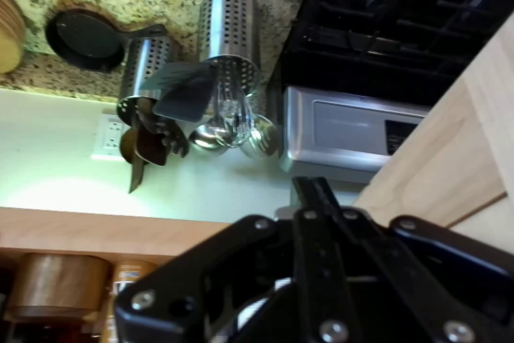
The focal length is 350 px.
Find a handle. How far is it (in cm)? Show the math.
Position in the image: (156, 30)
Edge pixels: (120, 38), (166, 29)
Span in pixels = sqrt((166 - 120)**2 + (38 - 29)**2) = 47 px
Physical span ~ 10.0 cm
Distance = focal length * physical span / span in pixels = 350 * 10.0 / 47 = 74.5 cm
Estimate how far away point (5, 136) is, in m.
0.71
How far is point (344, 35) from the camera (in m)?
0.77
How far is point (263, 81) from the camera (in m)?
0.88
